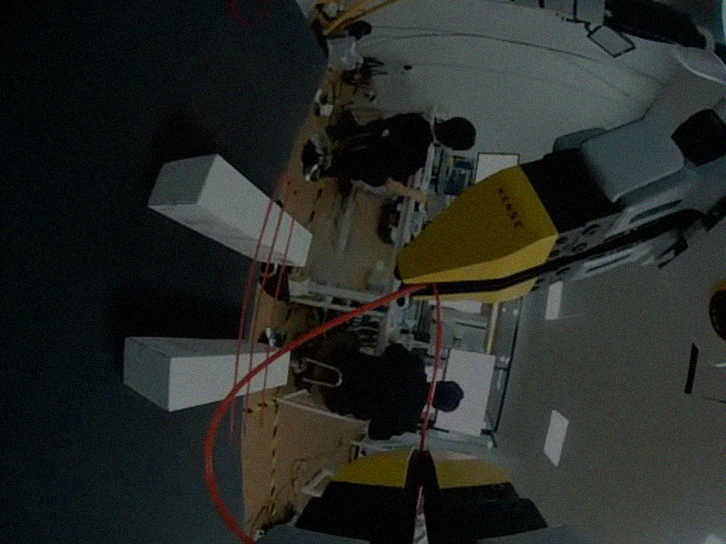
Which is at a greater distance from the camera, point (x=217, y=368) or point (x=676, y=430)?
Point (x=676, y=430).
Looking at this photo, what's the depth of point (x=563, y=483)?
About 2.30 meters.
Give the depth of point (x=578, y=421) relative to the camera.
About 2.50 meters.
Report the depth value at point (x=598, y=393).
About 2.27 meters.
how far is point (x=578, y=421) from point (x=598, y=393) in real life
About 0.46 meters.
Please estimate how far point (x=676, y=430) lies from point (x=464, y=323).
About 4.87 meters.
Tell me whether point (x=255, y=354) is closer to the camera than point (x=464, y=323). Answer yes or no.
Yes.
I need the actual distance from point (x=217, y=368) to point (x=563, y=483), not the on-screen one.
About 3.58 meters.
